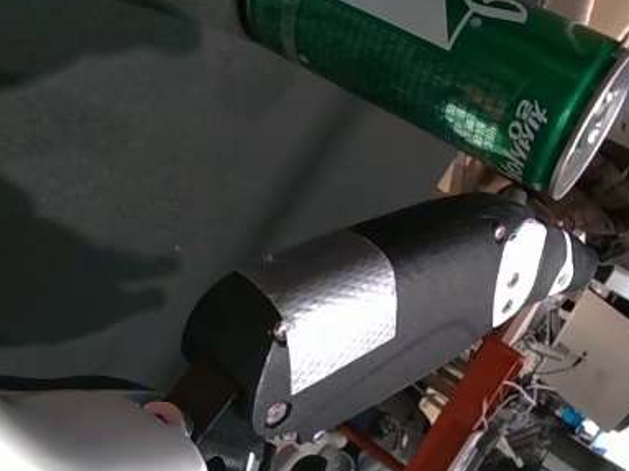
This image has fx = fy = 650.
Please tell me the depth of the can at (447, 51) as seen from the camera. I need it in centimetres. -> 19.5 cm
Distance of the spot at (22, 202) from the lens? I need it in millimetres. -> 205 mm
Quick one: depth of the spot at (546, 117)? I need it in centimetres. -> 18.2 cm
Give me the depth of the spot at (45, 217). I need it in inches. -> 8.5 in
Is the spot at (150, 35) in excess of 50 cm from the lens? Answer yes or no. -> no
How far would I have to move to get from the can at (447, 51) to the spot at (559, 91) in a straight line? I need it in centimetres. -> 3.5 cm
